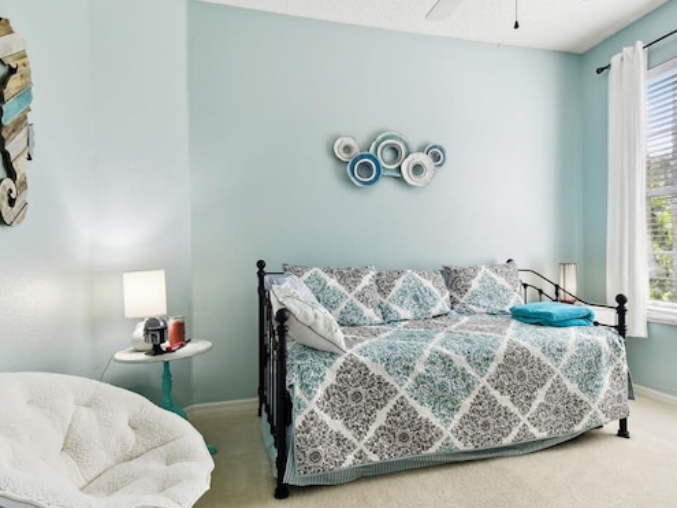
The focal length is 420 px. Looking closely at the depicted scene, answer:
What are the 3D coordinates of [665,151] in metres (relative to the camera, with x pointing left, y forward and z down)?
(-2.31, 2.91, -0.72)

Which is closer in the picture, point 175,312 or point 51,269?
point 51,269

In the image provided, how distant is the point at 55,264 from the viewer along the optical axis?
1.93m

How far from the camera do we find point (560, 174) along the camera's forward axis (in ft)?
11.7

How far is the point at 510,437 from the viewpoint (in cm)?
206

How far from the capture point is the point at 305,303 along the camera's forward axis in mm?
1982

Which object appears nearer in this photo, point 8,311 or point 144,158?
point 8,311

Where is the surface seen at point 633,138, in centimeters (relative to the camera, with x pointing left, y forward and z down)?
(-210, 293, -82)

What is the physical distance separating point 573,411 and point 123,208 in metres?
2.73

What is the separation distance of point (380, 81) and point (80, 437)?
9.35ft

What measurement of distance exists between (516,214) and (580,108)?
1139 mm

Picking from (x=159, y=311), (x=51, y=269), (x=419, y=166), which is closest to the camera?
(x=51, y=269)

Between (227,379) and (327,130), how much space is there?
188 centimetres

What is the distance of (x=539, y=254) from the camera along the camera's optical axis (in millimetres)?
3511

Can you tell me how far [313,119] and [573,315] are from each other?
2.13 m

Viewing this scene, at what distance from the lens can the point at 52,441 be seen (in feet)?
4.26

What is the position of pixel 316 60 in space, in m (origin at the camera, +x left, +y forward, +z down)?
(0.16, 3.06, -1.39)

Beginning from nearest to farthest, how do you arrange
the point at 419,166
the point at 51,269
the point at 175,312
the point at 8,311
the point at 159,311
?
the point at 8,311 < the point at 51,269 < the point at 159,311 < the point at 175,312 < the point at 419,166

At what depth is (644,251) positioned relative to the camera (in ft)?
9.53

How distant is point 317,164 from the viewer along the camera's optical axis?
10.0 ft

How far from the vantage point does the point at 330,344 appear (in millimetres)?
1901

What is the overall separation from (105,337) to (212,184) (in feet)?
3.71

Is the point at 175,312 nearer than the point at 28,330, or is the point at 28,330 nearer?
the point at 28,330
